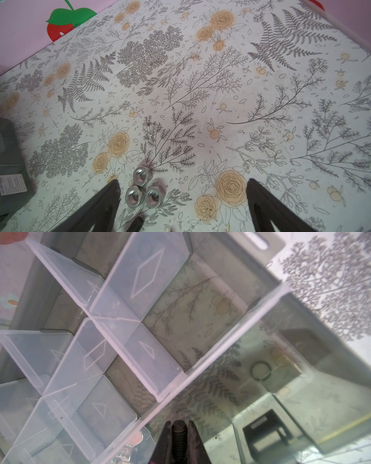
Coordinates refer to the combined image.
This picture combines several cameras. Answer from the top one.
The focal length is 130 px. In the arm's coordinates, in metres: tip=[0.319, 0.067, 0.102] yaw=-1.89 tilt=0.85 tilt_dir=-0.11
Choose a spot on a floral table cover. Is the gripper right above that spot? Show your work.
Floral table cover: pixel (200, 100)
Where the gripper would land: (199, 178)
Gap right in the image ≈ 0.007 m
Gap up in the image ≈ 0.107 m
Image right, in the arm's axes = (cos(yaw), sin(yaw)) = (cos(-1.89), sin(-1.89)) = (-0.314, -0.949)
Image up, in the arm's axes = (-sin(yaw), cos(yaw)) = (0.949, -0.314)
Move = gap right × image right + gap up × image up = 0.007 × (-0.314, -0.949) + 0.107 × (0.949, -0.314) = (0.099, -0.040) m
Target = tip + move = (0.319, 0.067) + (0.099, -0.040) = (0.418, 0.027) m
Length of the move = √(0.099² + (-0.040)²) = 0.107 m
Lined up (within 0.02 m)? 0.107 ≥ 0.02, so no
